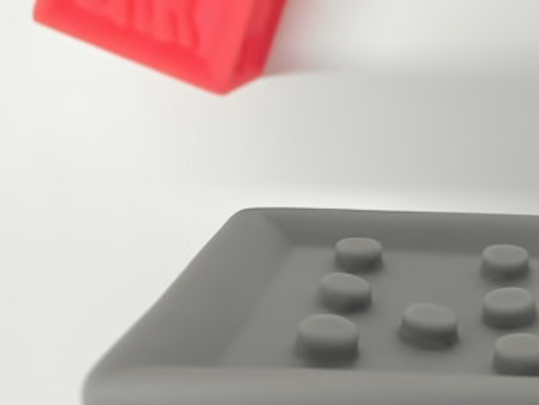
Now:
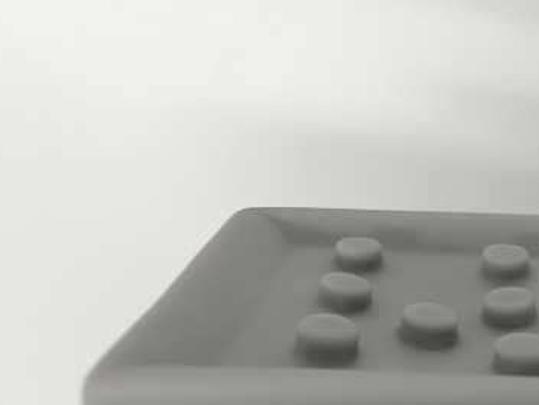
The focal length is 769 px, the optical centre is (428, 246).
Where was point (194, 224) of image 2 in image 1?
hidden
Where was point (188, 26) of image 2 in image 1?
[290, 175]
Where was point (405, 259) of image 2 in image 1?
moved
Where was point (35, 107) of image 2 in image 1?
[166, 266]
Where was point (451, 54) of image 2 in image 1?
[529, 157]
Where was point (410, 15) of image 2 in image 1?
[487, 131]
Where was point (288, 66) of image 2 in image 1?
[383, 193]
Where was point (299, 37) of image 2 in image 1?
[389, 167]
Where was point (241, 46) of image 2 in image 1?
[339, 183]
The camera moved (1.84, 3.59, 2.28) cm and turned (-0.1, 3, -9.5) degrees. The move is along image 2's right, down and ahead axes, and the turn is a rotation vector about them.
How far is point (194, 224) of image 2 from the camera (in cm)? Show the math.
Same point in image 1: hidden, so can't triangulate
Depth ≈ 26.6 cm
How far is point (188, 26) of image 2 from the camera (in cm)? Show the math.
Same point in image 1: (290, 175)
Lens distortion: small
With the camera's turn undone = (290, 175) rotated by (0.1, -3, 9.5) degrees = (262, 148)
Parallax in y = 148 − 26 = 122 px
Pixels from centre = 148 − 246 = -98 px
Depth = (focal length × move down − pixels from centre × move ahead) / parallax = (769 × 3.59 − (-98) × 2.28) / 122 = (2760.71 − (-223.44)) / 122 = 2984.15 / 122 = 24.5 cm
